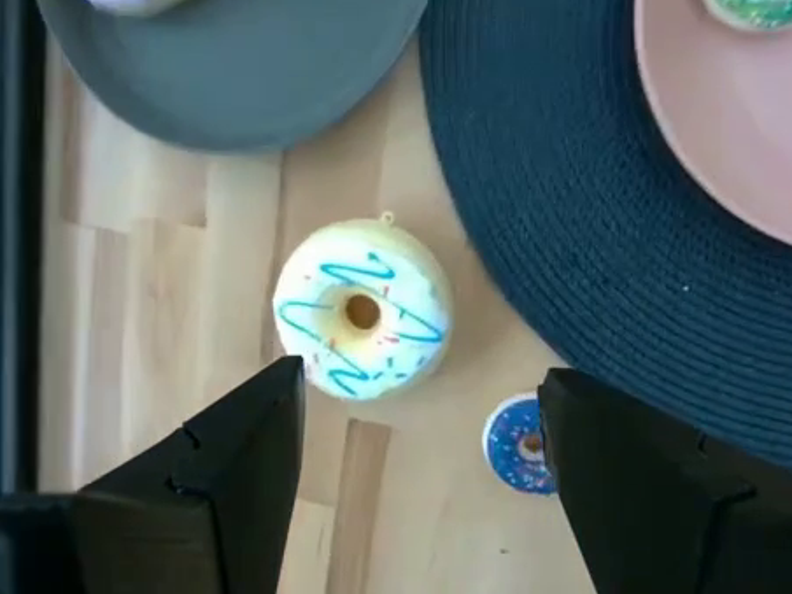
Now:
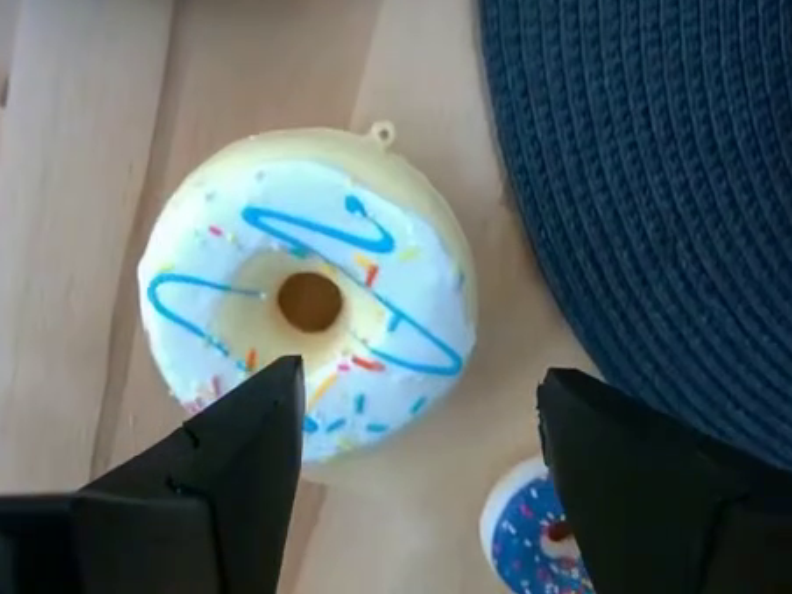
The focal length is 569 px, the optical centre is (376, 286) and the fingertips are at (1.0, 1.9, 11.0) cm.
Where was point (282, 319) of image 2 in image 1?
[347, 321]
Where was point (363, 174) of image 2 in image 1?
[376, 240]
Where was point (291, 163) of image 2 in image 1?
[339, 239]
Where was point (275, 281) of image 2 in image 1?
[342, 300]
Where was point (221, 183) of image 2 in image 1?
[308, 253]
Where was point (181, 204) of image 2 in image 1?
[290, 265]
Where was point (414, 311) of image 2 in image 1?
[410, 308]
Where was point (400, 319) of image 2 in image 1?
[403, 313]
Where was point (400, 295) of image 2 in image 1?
[402, 300]
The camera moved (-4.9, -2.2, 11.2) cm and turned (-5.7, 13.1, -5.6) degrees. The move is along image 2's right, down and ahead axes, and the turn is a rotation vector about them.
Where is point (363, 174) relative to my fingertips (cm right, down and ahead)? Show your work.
Same point in image 1: (376, 240)
Lens distortion: small
Corrected for the turn = (376, 240) rotated by (5.7, -13.1, 5.6) degrees = (250, 174)
Disparity in x = 250 - 363 = -113 px
Pixels from centre = 250 - 376 = -126 px
Depth = (focal length * move right - pixels from centre * move ahead) / disparity = (569 * (-4.9) - (-126) * 11.2) / (-113) = (-2788.1 - (-1411.2)) / (-113) = -1376.9 / (-113) = 12.2 cm
Right of the camera = (x - centre x) * depth / focal length = (363 - 376) * 12.2 / 569 = -0.3 cm
Down from the camera = (y - centre y) * depth / focal length = (174 - 286) * 12.2 / 569 = -2.4 cm
Offset = (right, down, depth) - fingertips = (-0.3, -2.4, 12.2) - (1.0, 1.9, 11.0) = (-1.3, -4.3, 1.2) cm
If I closed now, would that point be between the fingertips? no
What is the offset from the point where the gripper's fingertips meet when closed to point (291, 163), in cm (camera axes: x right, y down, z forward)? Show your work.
Same point in image 1: (339, 239)
Lens distortion: small
Corrected for the turn = (339, 239) rotated by (5.7, -13.1, 5.6) degrees = (211, 168)
Disparity in x = 211 - 291 = -80 px
Pixels from centre = 211 - 376 = -165 px
Depth = (focal length * move right - pixels from centre * move ahead) / disparity = (569 * (-4.9) - (-165) * 11.2) / (-80) = (-2788.1 - (-1848)) / (-80) = -940.1 / (-80) = 11.8 cm
Right of the camera = (x - centre x) * depth / focal length = (291 - 376) * 11.8 / 569 = -1.8 cm
Down from the camera = (y - centre y) * depth / focal length = (163 - 286) * 11.8 / 569 = -2.6 cm
Offset = (right, down, depth) - fingertips = (-1.8, -2.6, 11.8) - (1.0, 1.9, 11.0) = (-2.8, -4.5, 0.8) cm
If I closed now, would that point be between the fingertips? no
